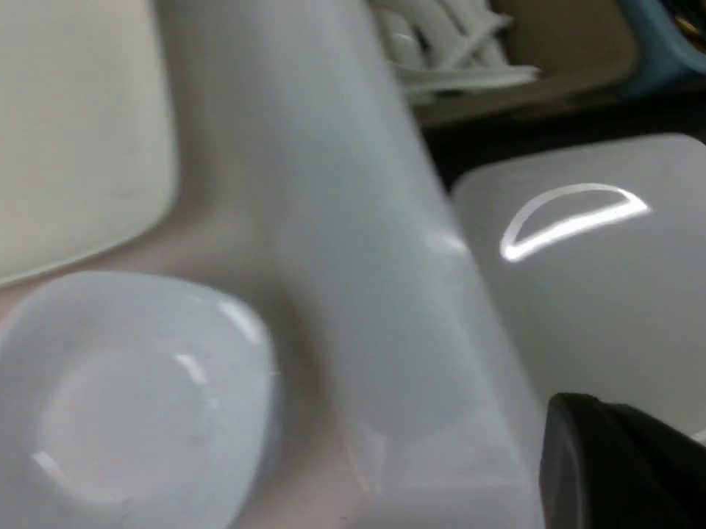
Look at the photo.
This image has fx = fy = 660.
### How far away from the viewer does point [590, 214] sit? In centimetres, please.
I'd say 46.9 cm.

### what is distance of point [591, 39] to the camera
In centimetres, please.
Somewhere near 43.0 cm.

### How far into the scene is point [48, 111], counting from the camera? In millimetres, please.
376 mm.

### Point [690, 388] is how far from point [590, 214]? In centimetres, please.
13.2 cm

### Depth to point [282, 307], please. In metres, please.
Depth: 0.385 m.

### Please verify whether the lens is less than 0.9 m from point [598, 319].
Yes

